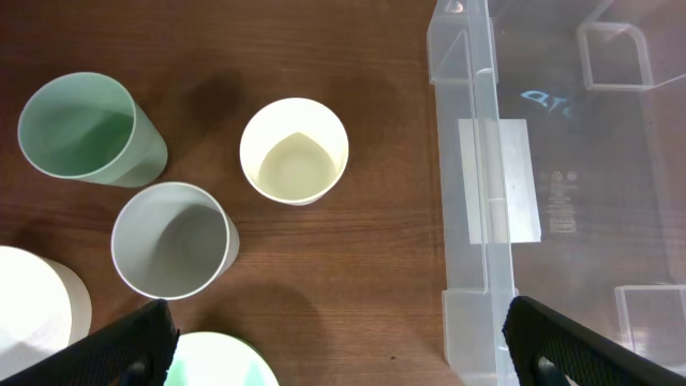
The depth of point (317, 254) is 12.5 in.
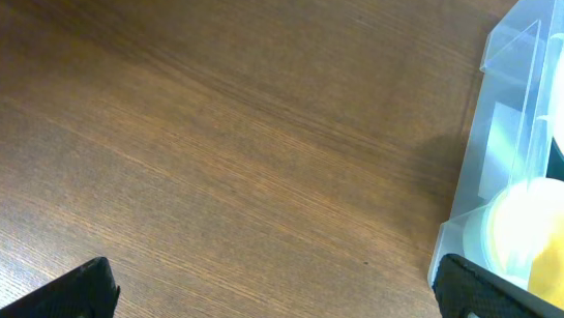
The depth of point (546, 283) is 12.4 in.
